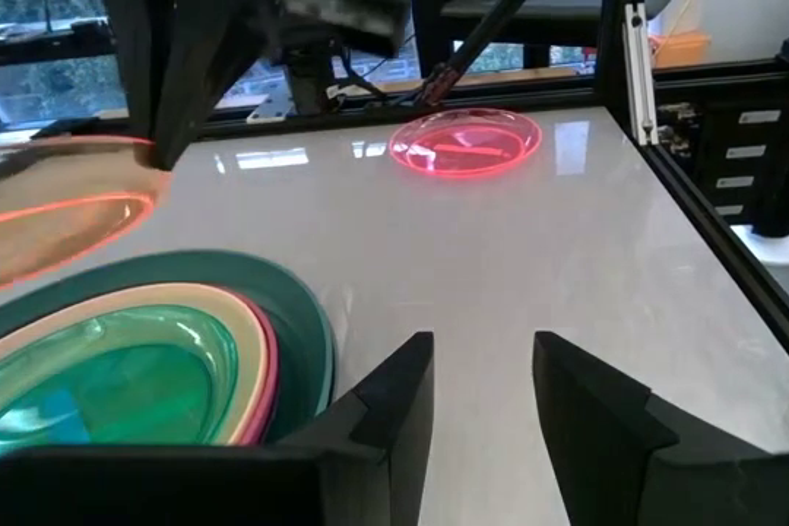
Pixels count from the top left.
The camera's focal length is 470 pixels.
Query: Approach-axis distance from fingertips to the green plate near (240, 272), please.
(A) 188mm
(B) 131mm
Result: (A)
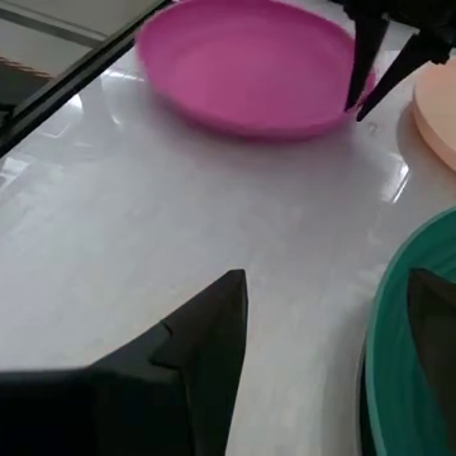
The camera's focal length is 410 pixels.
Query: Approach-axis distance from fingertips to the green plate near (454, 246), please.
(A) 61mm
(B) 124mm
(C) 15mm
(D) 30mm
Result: (B)
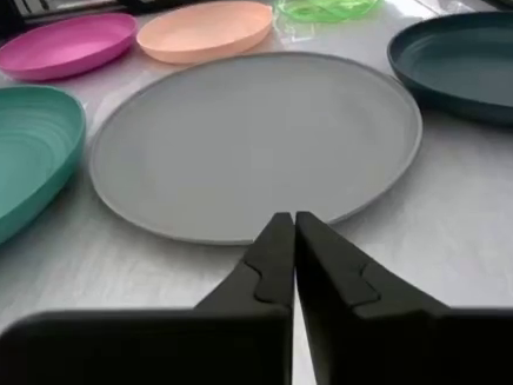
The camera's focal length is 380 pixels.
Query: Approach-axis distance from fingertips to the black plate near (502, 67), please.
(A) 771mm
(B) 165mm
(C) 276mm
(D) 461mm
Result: (C)
